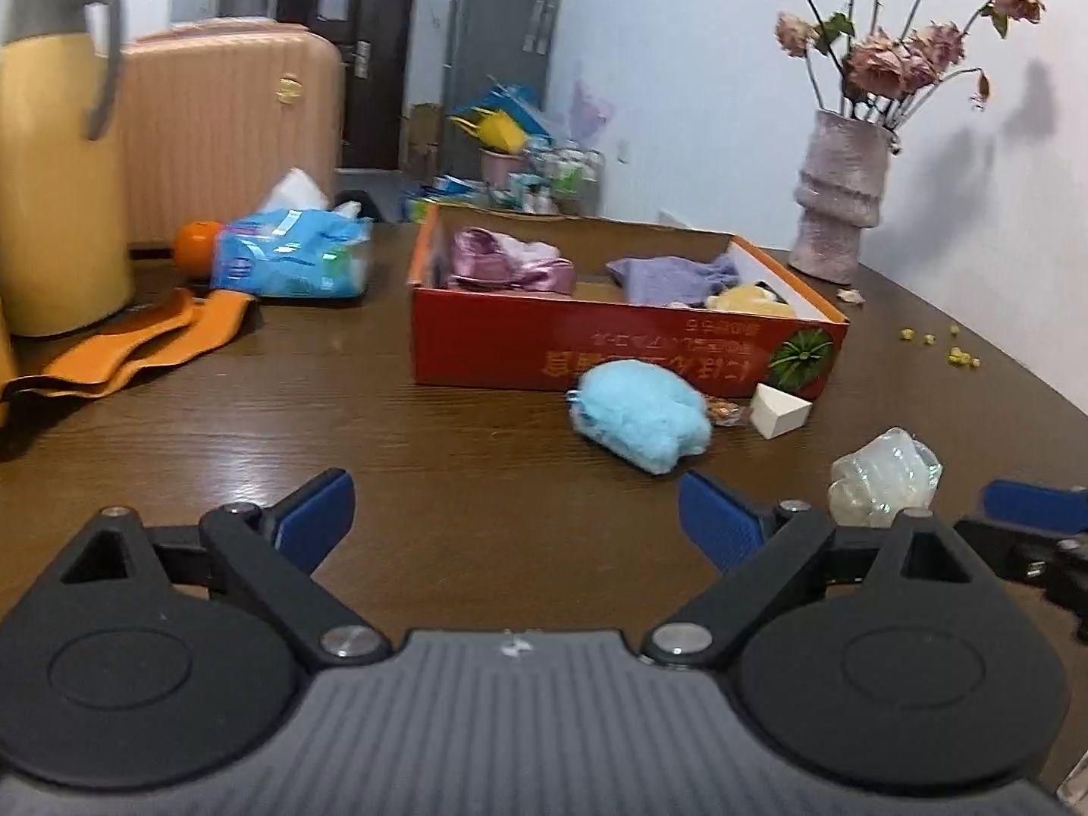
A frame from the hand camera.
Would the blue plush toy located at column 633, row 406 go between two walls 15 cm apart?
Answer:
Yep.
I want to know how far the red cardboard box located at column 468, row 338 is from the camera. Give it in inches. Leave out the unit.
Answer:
14.3
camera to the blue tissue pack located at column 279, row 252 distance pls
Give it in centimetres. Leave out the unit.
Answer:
44.9
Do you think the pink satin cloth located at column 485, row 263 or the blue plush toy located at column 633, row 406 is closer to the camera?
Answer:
blue plush toy
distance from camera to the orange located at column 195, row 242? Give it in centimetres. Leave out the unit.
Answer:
46.4
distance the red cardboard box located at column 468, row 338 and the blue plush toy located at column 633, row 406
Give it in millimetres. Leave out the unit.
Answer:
113
